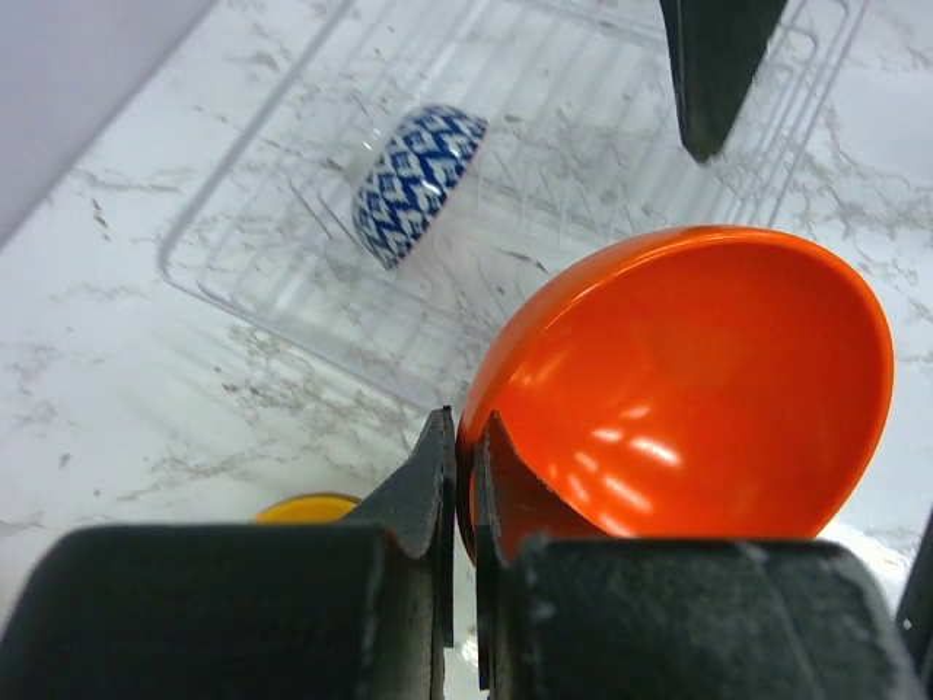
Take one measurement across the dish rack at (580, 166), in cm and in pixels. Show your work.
Actual span ≈ 46.9 cm
Edge pixels: (190, 204), (779, 204)
Span in pixels = 779 - 190 = 589 px
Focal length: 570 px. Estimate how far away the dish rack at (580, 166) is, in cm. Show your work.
Distance from the camera = focal length × actual span / span in pixels = 570 × 46.9 / 589 = 45.4 cm
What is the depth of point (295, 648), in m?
0.030
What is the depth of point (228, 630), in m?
0.031
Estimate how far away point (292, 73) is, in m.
0.504
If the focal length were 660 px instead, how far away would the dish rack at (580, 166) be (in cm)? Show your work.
Distance from the camera = focal length × actual span / span in pixels = 660 × 46.9 / 589 = 52.6 cm
